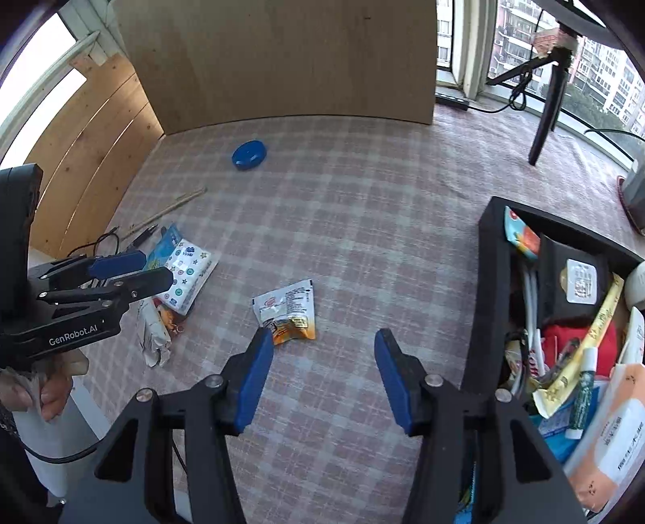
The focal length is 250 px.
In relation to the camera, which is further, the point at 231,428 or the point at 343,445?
the point at 343,445

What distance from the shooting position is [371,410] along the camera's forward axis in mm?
180

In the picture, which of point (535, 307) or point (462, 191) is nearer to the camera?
point (535, 307)

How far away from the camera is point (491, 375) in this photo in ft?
0.43

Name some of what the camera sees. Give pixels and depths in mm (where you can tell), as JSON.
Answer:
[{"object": "orange-and-white tissue pack", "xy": [613, 435]}, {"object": "black tray", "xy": [484, 282], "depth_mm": 178}]

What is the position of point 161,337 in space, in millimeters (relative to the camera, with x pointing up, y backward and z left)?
(-70, -209, 167)

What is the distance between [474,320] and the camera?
18.5cm

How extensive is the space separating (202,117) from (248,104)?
11.3cm

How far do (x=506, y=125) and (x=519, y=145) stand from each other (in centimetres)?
4.4

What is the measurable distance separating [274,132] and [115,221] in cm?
35.2

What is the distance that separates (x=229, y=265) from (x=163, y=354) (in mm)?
126

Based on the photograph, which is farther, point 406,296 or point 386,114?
point 386,114

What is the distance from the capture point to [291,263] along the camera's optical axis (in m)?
0.24

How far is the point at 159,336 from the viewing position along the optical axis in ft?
0.69

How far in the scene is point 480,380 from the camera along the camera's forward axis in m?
0.14

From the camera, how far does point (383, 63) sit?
219mm

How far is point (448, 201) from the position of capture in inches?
9.07

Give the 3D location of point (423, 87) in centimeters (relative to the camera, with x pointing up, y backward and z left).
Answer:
(22.7, -22.9, -12.4)
